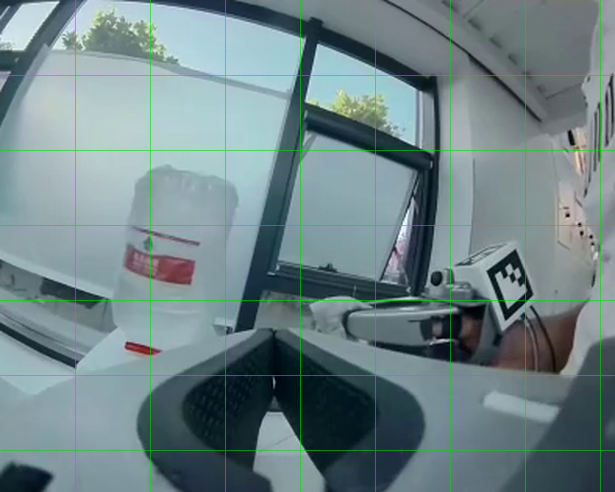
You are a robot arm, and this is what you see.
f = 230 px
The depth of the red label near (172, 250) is 18 in.
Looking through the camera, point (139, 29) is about 33 in away.
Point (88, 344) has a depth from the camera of 36 in.
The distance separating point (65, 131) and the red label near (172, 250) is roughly 46 in.
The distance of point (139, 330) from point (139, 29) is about 65 in.
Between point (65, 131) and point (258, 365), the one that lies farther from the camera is point (65, 131).
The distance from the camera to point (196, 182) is 19 in.
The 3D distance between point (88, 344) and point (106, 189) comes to 33 in.
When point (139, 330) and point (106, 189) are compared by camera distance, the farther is point (106, 189).
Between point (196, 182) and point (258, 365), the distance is 19 in.
